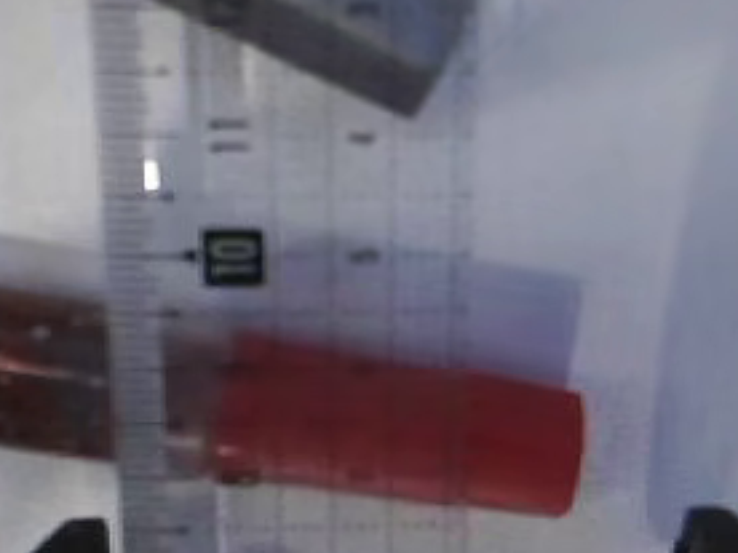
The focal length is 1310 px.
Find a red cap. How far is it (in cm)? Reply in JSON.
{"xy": [394, 436], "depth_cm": 11.8}
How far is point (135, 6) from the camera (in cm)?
10.6
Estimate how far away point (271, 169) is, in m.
0.115
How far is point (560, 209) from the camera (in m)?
0.121
